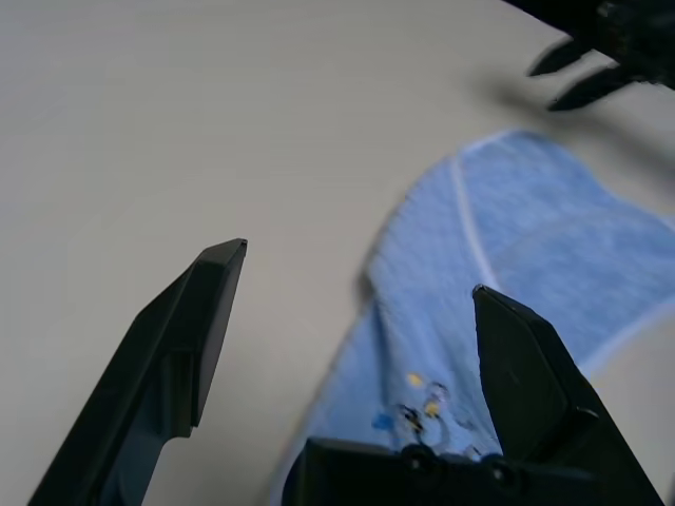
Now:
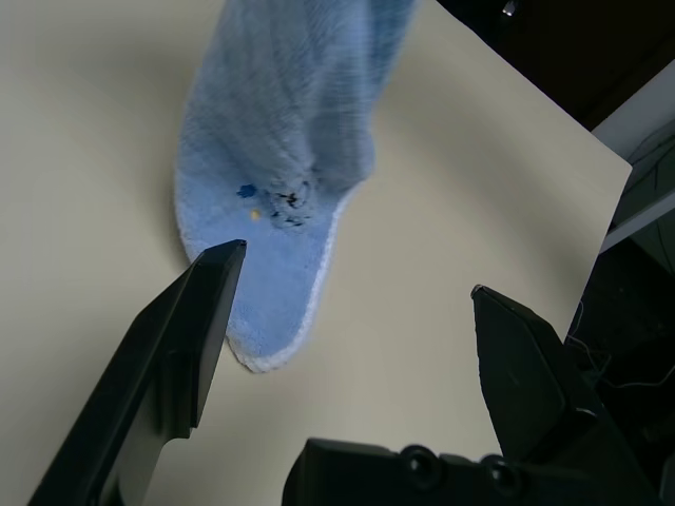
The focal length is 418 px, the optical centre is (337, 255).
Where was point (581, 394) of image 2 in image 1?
on the gripper
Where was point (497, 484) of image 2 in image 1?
on the gripper
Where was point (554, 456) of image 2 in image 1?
on the gripper
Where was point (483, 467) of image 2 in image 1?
on the gripper
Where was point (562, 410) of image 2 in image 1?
on the gripper
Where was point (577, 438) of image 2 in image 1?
on the gripper
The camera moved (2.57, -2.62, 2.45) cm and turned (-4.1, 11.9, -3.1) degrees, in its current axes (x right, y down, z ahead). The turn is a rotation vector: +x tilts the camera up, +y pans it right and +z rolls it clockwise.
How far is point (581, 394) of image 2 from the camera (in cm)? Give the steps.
In image 1: it moves with the camera, so can't triangulate
Depth ≈ 8.2 cm
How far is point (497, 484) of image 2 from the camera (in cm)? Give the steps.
In image 1: it moves with the camera, so can't triangulate
Depth ≈ 5.9 cm
